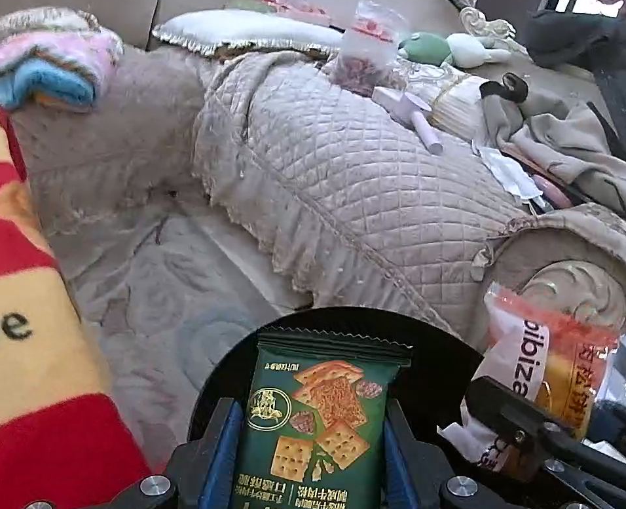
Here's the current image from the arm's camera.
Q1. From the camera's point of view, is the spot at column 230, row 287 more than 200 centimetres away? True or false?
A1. false

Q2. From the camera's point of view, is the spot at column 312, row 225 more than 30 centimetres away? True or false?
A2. true

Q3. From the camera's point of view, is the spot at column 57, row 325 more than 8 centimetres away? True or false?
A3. true

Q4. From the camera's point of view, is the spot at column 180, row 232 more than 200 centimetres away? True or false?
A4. false

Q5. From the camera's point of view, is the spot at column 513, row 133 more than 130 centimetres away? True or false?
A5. false

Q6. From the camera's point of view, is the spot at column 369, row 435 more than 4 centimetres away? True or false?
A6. true

